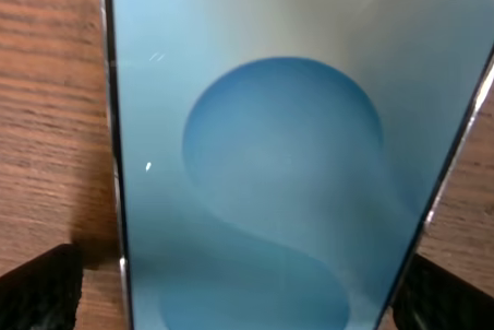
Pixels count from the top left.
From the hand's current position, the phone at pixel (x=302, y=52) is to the right.
